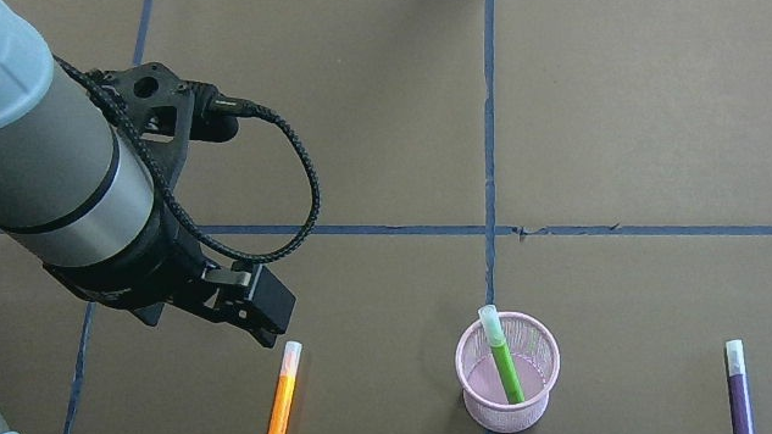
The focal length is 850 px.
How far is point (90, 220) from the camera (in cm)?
42.1
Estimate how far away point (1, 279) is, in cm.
86.9
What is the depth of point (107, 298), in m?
0.489
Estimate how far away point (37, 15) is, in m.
0.988
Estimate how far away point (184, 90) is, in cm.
49.5
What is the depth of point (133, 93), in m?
0.495
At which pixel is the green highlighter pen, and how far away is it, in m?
(489, 318), 0.754 m
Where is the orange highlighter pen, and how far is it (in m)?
(290, 359), 0.841 m
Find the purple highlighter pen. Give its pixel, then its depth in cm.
(743, 416), 81.7 cm
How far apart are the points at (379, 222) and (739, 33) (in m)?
0.472
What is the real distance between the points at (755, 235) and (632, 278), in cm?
14.1
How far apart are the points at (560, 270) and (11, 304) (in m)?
0.557
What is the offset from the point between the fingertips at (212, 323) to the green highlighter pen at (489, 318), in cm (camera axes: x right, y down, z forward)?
20.0, -0.6, 12.8
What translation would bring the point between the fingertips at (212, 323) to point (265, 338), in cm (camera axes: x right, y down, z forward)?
4.6, 1.1, -2.5
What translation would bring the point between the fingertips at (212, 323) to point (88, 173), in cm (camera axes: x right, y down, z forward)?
1.7, -6.9, -22.0
